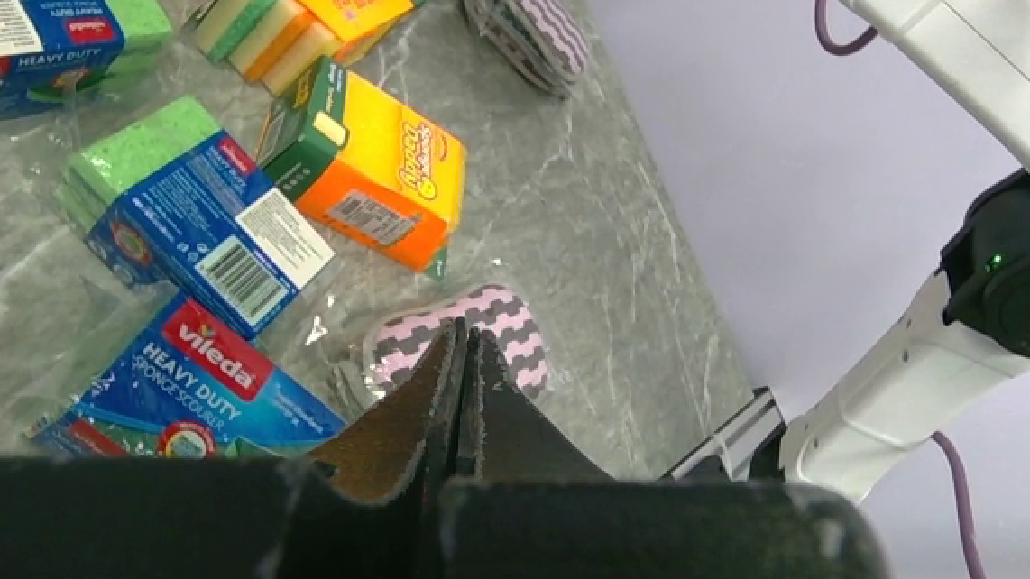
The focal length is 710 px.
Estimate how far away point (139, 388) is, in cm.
29.3
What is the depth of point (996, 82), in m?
0.324
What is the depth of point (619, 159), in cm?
81.3
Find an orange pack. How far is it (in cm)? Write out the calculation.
Location: (354, 156)
Endpoints: (271, 111), (458, 217)
Apparent span = √((458 − 271)² + (217 − 111)²) = 215 px
Physical span ≈ 13.9 cm
Depth = focal length × physical span ÷ apparent span = 710 × 13.9 ÷ 215 = 45.9 cm
